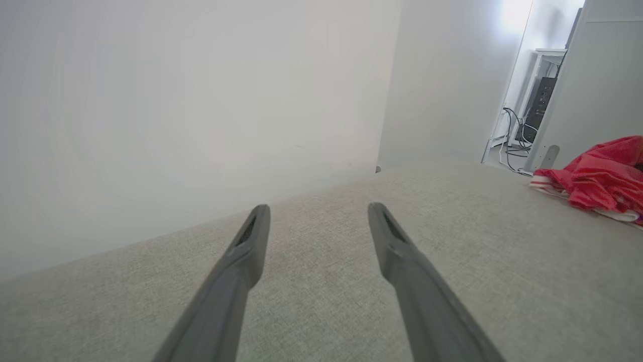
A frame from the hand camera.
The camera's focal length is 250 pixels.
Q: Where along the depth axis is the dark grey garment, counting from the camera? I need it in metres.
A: not in view
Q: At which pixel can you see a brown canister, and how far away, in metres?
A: not in view
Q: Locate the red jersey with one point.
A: (598, 176)
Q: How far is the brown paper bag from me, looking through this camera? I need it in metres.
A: brown paper bag not visible
